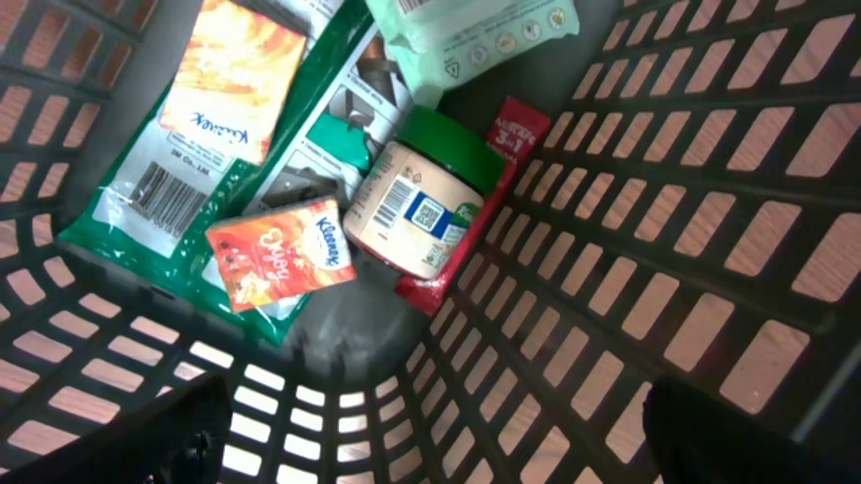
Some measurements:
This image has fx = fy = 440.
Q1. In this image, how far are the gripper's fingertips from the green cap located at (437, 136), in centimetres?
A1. 16 centimetres

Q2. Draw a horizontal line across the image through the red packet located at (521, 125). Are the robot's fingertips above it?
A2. no

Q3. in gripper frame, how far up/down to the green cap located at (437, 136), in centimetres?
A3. 2 centimetres up

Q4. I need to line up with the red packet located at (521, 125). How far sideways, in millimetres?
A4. 59 millimetres right

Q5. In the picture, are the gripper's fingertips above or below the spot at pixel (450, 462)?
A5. above

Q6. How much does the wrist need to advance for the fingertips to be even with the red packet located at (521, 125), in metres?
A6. 0.23 metres

